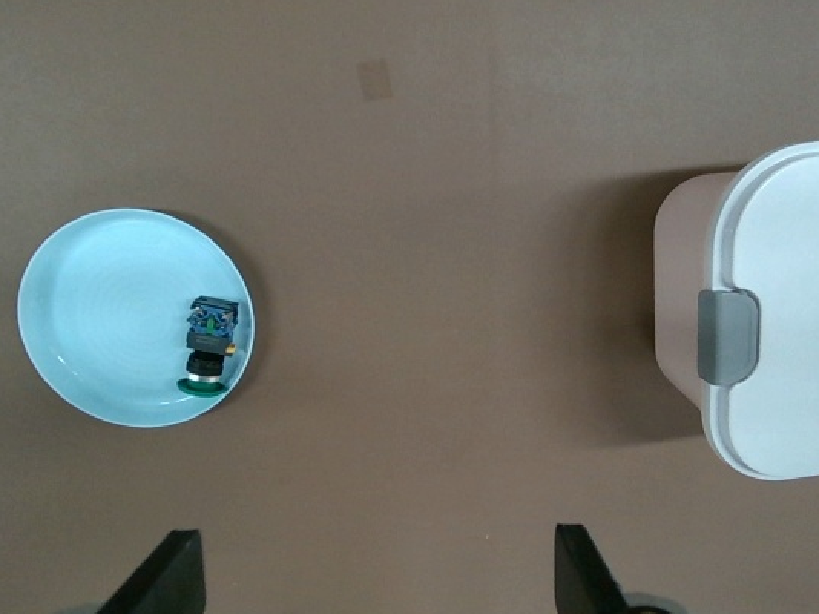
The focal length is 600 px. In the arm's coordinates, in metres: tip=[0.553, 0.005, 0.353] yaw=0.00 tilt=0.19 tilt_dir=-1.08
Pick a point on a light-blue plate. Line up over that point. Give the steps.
Light-blue plate: at (111, 286)
Going straight down, the gripper lands at: (370, 280)
Offset right in the image ≈ -0.213 m
Offset up in the image ≈ 0.005 m
Image right, in the arm's axes = (cos(yaw), sin(yaw)) = (cos(0.00), sin(0.00)) = (1.000, 0.000)
Image up, in the arm's axes = (-sin(yaw), cos(yaw)) = (0.000, 1.000)
Move = offset right × image right + offset up × image up = -0.213 × (1.000, 0.000) + 0.005 × (0.000, 1.000) = (-0.213, 0.005) m
Goal = tip + move = (0.553, 0.005) + (-0.213, 0.005) = (0.340, 0.010) m
Distance to move = √((-0.213)² + 0.005²) = 0.213 m
Lined up to begin with (within 0.02 m)? 0.213 ≥ 0.02, so no
